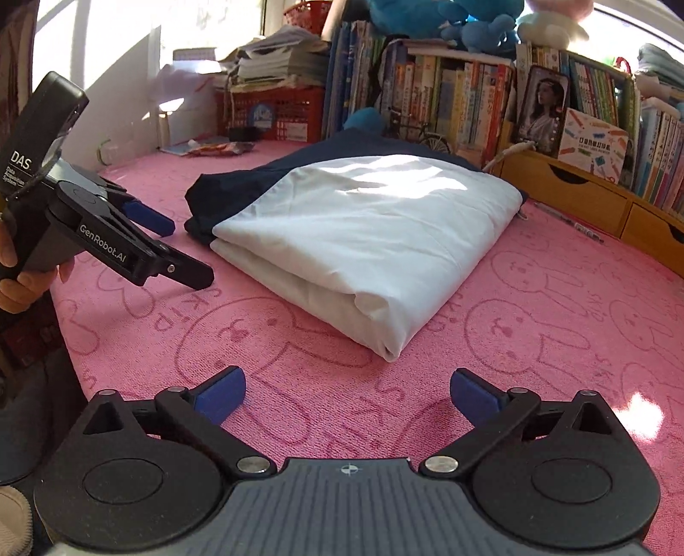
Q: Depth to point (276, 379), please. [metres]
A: 0.160 m
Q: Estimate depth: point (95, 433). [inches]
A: 2.3 in
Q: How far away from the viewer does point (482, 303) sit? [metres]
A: 0.227 m
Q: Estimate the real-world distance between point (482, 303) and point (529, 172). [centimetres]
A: 36.5 cm
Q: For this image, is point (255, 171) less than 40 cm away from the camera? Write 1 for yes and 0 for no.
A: 1
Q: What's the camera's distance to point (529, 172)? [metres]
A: 0.446 m
